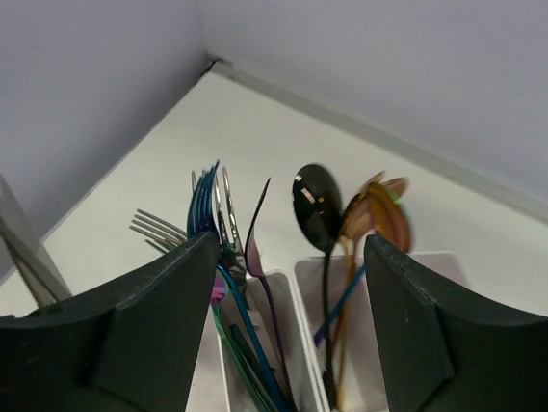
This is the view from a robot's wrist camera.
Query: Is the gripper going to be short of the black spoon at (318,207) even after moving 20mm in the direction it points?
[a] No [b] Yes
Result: [b] Yes
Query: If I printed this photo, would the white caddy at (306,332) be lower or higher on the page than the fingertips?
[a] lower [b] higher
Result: [a] lower
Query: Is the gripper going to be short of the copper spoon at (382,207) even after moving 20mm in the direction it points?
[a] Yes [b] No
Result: [a] Yes
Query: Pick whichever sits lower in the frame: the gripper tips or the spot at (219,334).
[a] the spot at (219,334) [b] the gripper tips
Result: [a] the spot at (219,334)
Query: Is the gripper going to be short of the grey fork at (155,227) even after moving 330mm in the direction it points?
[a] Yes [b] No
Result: [b] No
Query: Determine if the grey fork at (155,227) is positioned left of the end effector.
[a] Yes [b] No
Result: [a] Yes
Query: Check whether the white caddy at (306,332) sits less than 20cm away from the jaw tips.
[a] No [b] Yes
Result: [b] Yes
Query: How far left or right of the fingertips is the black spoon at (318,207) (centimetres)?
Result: right by 1.3cm
